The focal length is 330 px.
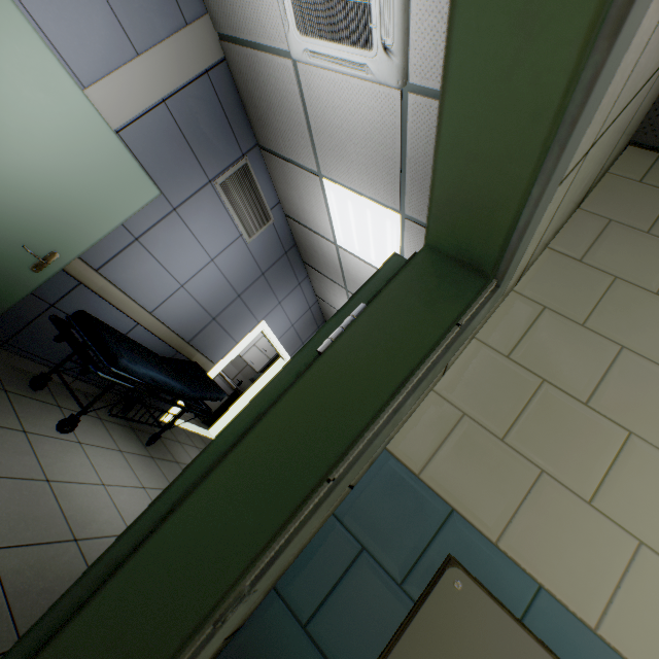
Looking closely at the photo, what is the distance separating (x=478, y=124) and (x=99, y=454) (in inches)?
146

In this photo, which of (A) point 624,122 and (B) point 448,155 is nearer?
(B) point 448,155

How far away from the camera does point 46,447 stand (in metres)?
2.54

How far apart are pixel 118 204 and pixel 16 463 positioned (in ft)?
6.84

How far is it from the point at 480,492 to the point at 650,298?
0.90 m

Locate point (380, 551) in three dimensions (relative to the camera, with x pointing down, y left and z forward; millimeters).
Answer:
(625, -144, 928)

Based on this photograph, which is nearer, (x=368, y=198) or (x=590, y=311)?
(x=590, y=311)

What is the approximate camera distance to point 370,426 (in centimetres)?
75

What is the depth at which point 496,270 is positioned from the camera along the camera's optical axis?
0.84 m

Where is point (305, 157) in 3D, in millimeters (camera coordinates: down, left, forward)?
(-1690, 237, 3229)

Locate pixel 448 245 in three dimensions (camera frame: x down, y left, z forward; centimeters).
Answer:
(-22, -31, 86)

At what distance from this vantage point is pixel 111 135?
8.40ft

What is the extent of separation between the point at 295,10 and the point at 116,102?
5.14 feet

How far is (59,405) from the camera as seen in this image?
3.16 metres

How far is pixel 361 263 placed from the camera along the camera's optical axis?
4020 millimetres

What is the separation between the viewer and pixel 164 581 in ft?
2.15

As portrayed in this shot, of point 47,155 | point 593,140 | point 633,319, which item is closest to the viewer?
point 593,140

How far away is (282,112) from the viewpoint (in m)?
2.97

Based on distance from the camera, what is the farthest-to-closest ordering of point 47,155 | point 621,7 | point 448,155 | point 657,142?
point 47,155 > point 657,142 > point 448,155 > point 621,7

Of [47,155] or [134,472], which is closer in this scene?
[47,155]

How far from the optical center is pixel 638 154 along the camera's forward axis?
1.42m

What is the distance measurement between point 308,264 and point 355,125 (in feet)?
9.89

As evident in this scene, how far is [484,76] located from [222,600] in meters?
1.03
